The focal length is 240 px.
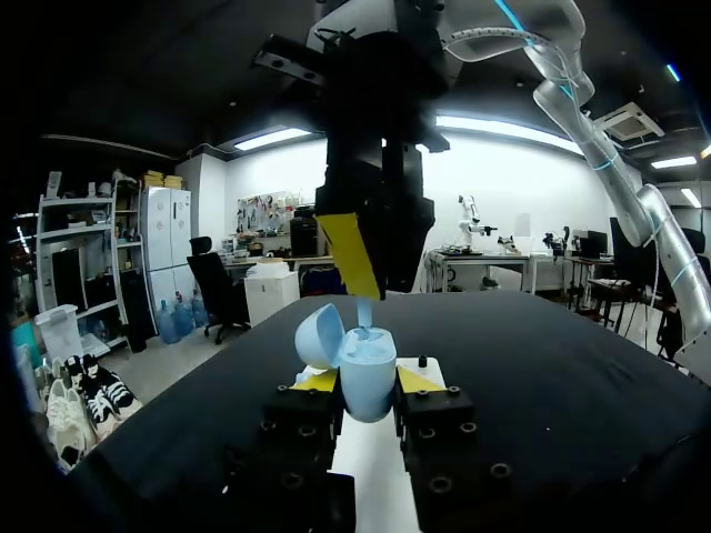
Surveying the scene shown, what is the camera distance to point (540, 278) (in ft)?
9.69

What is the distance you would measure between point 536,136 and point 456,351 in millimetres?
3682

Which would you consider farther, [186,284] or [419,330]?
[186,284]

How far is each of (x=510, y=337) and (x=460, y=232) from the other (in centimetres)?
281.9

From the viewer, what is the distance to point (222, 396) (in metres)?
0.20

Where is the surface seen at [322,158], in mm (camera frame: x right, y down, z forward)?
(-703, -1739, 2986)

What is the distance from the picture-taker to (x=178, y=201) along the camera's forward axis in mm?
2307

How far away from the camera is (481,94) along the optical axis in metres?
2.02

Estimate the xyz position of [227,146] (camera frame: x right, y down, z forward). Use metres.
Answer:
(-2.287, -2.116, 2.739)

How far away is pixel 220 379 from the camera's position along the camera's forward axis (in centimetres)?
23.4

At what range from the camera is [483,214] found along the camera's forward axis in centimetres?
282.1

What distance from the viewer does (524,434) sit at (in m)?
0.13

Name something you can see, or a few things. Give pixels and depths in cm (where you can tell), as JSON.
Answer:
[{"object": "pale blue earbud stem", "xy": [364, 315]}, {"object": "light-blue earbud case", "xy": [369, 361], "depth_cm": 9.3}]

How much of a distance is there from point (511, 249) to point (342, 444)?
2542 millimetres

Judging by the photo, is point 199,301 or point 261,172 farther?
point 261,172

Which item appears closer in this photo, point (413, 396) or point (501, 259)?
point (413, 396)

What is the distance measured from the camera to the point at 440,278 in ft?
7.70

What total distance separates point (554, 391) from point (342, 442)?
22.3 cm
